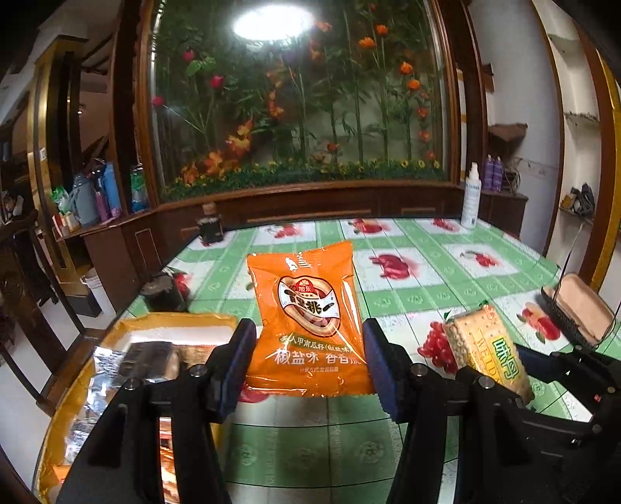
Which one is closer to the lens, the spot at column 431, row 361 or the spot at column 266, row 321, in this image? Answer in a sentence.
That would be the spot at column 266, row 321.
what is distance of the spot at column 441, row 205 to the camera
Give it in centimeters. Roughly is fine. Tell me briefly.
Looks like 127 centimeters.
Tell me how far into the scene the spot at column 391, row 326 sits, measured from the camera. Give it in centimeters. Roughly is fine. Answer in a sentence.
It's roughly 27 centimeters from the lens.
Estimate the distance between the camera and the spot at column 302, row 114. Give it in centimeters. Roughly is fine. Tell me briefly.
Estimated at 109 centimeters.
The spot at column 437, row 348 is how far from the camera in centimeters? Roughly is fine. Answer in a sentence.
It's about 23 centimeters away.
